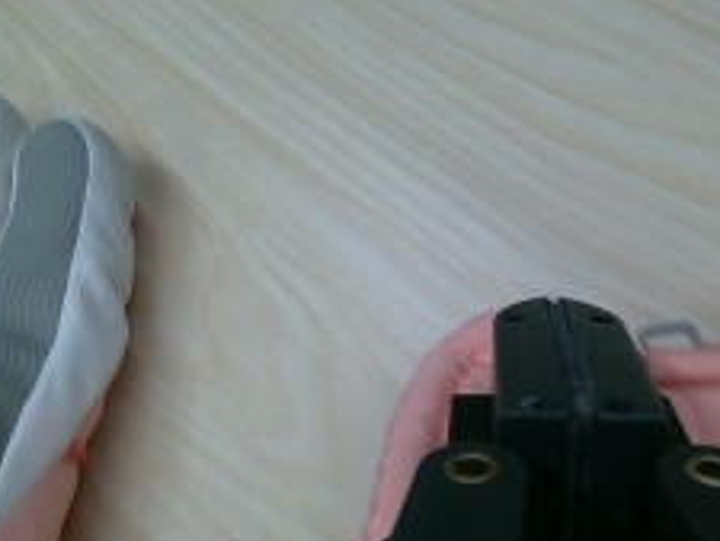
(1) I need to know: is pixel column 689, row 62 over 0.1 meters from the camera?
Solution: Yes.
(2) Please verify whether the lens is less than 0.04 meters from pixel column 628, row 481.
Solution: No.
(3) Please tell me the depth of pixel column 641, row 68 as seen from the camera.
Solution: 0.196 meters.
(4) Report the point-to-point distance between pixel column 712, row 228 and pixel column 718, row 312.
Solution: 0.024 meters.
